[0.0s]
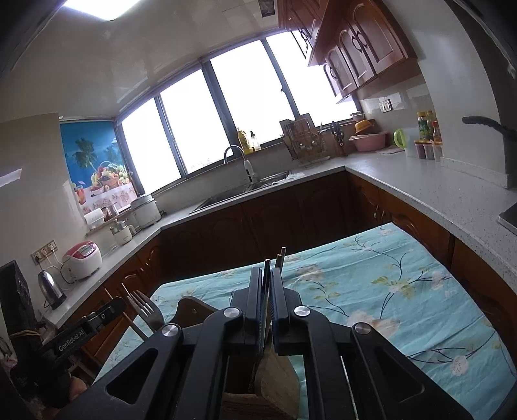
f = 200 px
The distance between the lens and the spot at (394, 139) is 76 cm.
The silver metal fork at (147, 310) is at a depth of 18 cm.
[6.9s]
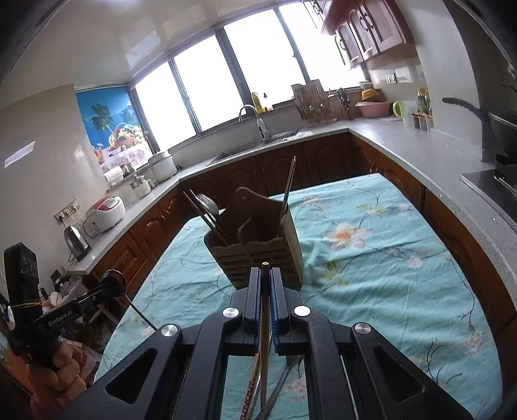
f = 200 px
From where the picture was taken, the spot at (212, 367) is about 5 cm away.
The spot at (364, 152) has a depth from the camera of 92 cm.
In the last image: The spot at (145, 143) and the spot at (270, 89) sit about 151 cm from each other.
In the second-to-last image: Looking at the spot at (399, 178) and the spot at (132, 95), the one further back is the spot at (132, 95).
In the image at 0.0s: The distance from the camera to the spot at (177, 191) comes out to 183 cm.
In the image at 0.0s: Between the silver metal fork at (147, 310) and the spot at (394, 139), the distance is 110 cm.
